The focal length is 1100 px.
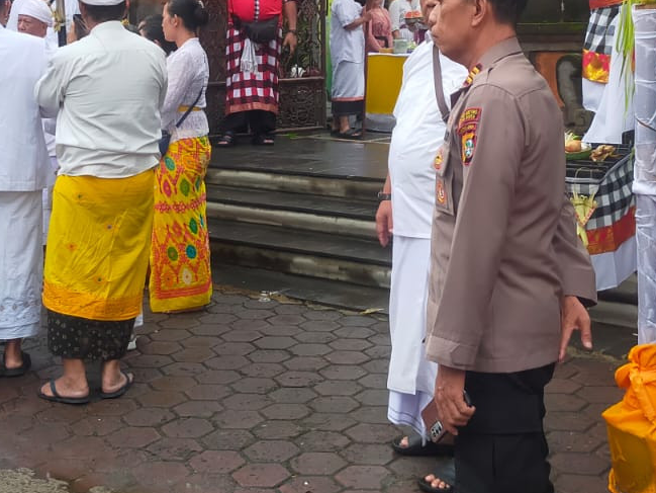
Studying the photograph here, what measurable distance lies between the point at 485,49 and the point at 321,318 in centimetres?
378

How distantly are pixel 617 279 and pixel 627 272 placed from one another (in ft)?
0.45

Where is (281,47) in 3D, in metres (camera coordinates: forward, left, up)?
(9.99, 0.43, 1.84)

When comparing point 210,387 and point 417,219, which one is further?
point 210,387

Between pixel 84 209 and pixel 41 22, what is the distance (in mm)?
1845

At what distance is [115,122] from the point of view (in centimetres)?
487

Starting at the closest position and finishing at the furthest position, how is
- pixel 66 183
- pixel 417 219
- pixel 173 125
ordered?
1. pixel 417 219
2. pixel 66 183
3. pixel 173 125

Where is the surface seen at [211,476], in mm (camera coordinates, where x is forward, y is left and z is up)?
(4236, 446, -861)

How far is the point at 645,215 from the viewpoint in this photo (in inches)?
158

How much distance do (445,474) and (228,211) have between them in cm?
390

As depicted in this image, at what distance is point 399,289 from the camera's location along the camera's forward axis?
4.20 meters

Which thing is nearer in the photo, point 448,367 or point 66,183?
point 448,367

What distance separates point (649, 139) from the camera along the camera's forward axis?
399 centimetres

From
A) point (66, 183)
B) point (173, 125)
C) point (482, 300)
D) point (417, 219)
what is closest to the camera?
point (482, 300)

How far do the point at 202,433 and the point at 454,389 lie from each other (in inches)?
90.7

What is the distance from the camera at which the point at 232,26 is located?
32.1ft

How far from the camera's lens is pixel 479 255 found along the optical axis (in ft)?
8.24

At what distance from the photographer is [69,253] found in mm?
4957

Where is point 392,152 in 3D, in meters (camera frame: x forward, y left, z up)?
(4.13, -0.24, 0.36)

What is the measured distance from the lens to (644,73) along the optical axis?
154 inches

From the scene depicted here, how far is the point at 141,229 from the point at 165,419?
88cm

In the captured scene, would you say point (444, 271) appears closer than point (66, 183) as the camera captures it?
Yes

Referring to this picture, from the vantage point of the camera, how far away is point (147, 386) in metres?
5.24
